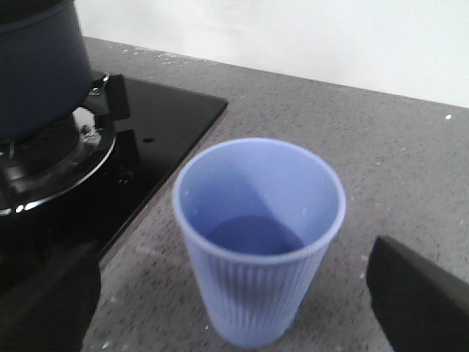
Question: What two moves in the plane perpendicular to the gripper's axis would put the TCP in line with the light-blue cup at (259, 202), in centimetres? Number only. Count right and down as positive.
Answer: 1.5, 2.8

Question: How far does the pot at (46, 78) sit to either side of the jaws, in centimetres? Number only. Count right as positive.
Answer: -13.5

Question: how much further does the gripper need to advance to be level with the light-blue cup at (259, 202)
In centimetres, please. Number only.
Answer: 10.5

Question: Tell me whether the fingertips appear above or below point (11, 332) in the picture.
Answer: above

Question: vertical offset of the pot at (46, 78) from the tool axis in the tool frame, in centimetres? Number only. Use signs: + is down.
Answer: -4.0

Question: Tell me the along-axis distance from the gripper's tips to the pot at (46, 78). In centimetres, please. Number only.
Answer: 16.9

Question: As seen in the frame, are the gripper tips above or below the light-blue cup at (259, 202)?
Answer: below

